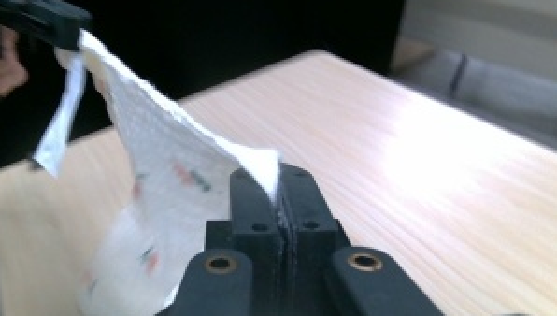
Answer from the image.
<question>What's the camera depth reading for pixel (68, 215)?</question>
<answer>Approx. 451 millimetres.</answer>
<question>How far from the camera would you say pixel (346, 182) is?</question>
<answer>Approx. 476 millimetres.</answer>
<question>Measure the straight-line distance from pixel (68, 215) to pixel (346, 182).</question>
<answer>Approx. 327 millimetres.</answer>
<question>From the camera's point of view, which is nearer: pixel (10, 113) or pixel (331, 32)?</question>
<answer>Pixel (10, 113).</answer>
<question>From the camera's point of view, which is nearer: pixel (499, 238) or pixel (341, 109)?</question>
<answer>Pixel (499, 238).</answer>
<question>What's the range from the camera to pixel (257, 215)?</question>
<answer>Approx. 84 millimetres.</answer>
